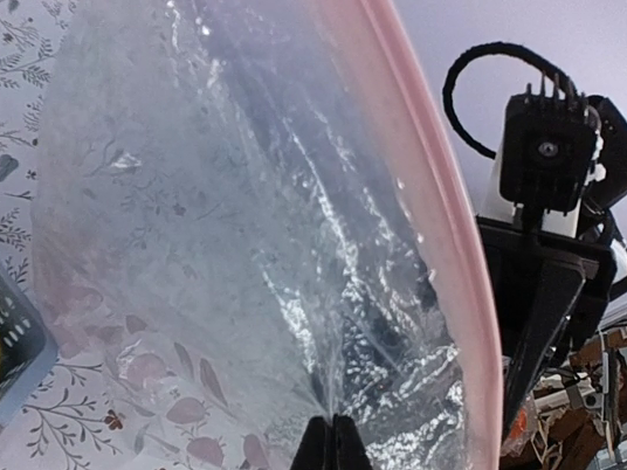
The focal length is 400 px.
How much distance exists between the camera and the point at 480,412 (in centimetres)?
8.8

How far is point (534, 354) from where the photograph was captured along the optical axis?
134 millimetres

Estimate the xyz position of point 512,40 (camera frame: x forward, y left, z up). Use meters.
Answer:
(0.538, -0.321, 0.316)

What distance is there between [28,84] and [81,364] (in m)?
0.284

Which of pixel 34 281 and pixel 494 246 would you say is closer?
pixel 494 246

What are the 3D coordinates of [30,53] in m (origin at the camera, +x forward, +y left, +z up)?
(0.334, 0.315, 0.198)

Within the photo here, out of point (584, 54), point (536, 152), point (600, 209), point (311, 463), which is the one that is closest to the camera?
point (311, 463)

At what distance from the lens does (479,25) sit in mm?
550

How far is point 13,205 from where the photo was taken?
27.4 centimetres

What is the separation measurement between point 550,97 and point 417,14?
0.565 m

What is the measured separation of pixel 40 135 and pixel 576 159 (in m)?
0.419

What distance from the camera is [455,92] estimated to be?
1.965 ft

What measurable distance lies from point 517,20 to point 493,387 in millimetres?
648

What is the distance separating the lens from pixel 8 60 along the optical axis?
306 millimetres

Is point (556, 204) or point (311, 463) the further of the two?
point (556, 204)

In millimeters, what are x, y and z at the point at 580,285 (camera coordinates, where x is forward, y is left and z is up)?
(147, -117, -23)

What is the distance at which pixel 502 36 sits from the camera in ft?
1.781

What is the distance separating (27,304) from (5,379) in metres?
0.057

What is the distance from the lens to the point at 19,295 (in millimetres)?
184

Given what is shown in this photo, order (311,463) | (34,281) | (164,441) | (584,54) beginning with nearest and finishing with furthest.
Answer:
(311,463) → (34,281) → (164,441) → (584,54)

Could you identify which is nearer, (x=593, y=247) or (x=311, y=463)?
(x=311, y=463)

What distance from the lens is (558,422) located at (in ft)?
10.871

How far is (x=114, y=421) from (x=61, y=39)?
427 mm
